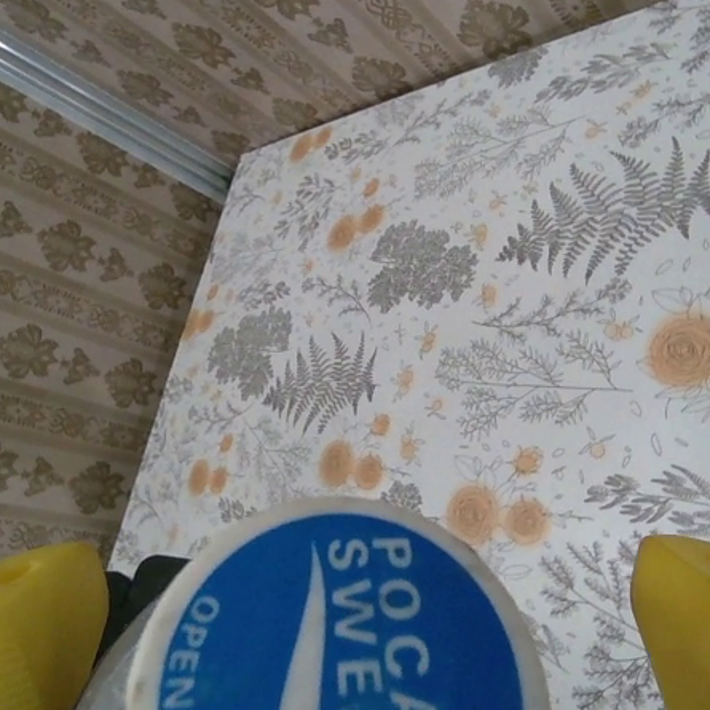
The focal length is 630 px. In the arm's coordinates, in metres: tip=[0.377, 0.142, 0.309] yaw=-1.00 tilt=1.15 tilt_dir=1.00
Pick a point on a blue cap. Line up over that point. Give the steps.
Blue cap: pixel (343, 629)
Going straight down, the gripper lands at: (369, 570)
Offset right in the image ~ 0.012 m, after correcting for the viewing angle (in raw pixels, the point is left of the landing spot)
Offset up in the image ~ -0.010 m
Image right, in the arm's axes = (cos(yaw), sin(yaw)) = (cos(-1.00), sin(-1.00)) = (0.540, -0.841)
Image up, in the arm's axes = (-sin(yaw), cos(yaw)) = (0.841, 0.540)
Move = offset right * image right + offset up * image up = 0.012 * (0.540, -0.841) + (-0.010) * (0.841, 0.540) = (-0.002, -0.015) m
Goal = tip + move = (0.377, 0.142) + (-0.002, -0.015) = (0.375, 0.127) m
Distance to move = sqrt((-0.002)**2 + (-0.015)**2) = 0.015 m
Lined up already (within 0.02 m)? 0.015 < 0.02, so yes
